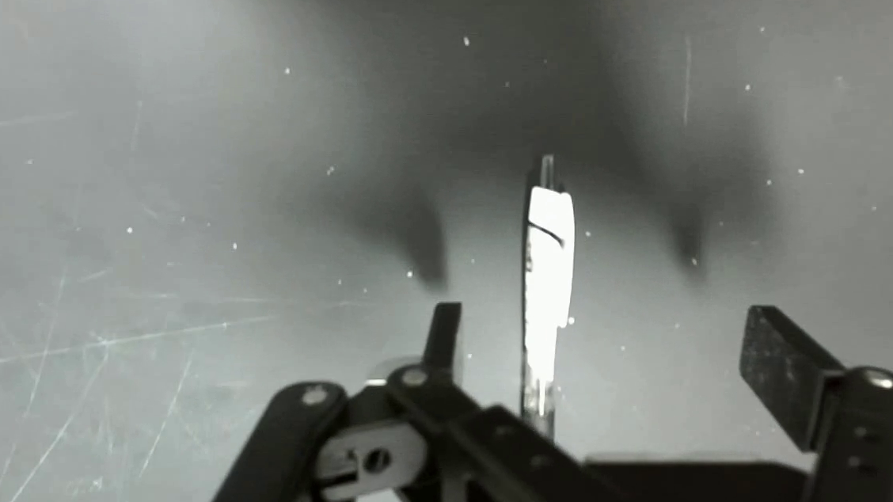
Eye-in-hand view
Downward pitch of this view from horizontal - 72 deg
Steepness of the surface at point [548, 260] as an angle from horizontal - 2 deg
